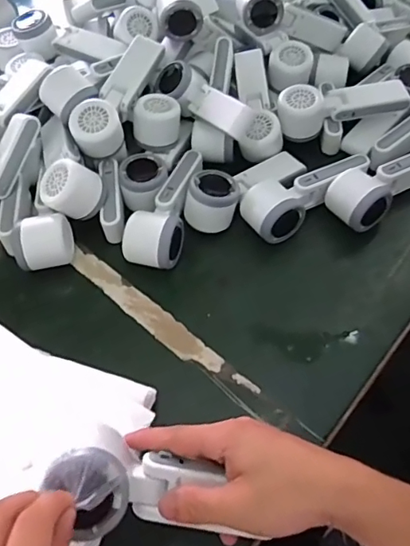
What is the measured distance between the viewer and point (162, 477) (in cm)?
36.5

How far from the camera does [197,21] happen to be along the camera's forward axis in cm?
63.5

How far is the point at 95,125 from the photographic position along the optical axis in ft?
1.84

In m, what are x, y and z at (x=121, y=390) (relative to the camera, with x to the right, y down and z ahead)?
(-0.073, 0.101, 0.454)

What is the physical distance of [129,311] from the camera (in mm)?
539

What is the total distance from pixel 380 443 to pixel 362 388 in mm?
437

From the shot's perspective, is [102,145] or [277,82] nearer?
[102,145]

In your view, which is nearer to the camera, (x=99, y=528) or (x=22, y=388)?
(x=99, y=528)

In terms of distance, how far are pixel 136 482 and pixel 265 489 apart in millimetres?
90

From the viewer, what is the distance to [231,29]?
2.418ft

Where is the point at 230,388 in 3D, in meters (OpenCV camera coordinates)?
(0.024, 0.107, 0.491)

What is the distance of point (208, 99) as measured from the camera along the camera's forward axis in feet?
1.95

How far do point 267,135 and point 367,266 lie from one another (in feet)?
0.64

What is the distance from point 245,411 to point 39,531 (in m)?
0.23

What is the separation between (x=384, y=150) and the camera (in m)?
0.60

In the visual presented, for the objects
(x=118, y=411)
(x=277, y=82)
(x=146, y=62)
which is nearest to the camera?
(x=118, y=411)

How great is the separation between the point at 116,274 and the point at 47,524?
310 mm

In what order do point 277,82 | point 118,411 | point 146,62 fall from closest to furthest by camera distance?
point 118,411
point 146,62
point 277,82

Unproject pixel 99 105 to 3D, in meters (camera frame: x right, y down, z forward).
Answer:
(-0.123, -0.196, 0.564)

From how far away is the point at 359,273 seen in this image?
562 mm

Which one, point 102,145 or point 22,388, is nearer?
point 22,388

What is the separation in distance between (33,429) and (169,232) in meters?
0.22

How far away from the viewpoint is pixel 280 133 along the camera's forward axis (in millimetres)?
620
